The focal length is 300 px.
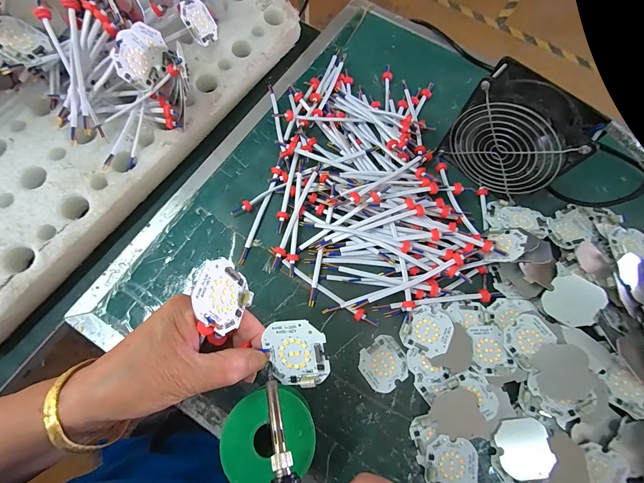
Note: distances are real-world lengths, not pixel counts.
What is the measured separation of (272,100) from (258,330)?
320 millimetres

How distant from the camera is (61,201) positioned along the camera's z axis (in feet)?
1.070

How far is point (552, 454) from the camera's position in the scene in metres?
0.276

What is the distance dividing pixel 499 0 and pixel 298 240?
217.7 cm

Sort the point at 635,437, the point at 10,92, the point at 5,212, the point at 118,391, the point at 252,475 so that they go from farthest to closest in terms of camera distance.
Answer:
the point at 10,92 → the point at 5,212 → the point at 635,437 → the point at 252,475 → the point at 118,391

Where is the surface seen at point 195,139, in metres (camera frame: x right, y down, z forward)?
(-0.158, -0.127, 0.380)

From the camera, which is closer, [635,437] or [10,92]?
[635,437]

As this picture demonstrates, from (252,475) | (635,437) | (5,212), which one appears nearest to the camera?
(252,475)

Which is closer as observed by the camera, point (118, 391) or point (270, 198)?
point (118, 391)

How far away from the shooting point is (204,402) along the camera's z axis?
29.1 cm

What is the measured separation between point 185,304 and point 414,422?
239 mm

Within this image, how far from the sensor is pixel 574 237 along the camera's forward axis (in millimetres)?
347

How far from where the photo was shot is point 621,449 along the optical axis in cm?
27.1

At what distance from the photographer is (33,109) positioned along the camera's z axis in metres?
0.352

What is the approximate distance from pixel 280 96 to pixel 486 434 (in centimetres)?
45.5

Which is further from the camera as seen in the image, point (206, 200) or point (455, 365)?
point (206, 200)

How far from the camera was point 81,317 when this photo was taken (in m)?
0.313

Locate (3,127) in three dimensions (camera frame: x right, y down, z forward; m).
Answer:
(-0.361, -0.129, 0.344)

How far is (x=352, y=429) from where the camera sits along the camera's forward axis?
0.289 metres

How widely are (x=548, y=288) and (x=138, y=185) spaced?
452mm

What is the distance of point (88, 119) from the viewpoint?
33.3 cm

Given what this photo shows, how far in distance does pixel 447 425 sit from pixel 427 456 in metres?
0.034

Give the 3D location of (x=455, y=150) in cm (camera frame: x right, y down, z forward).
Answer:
(16.0, -10.9, 36.5)
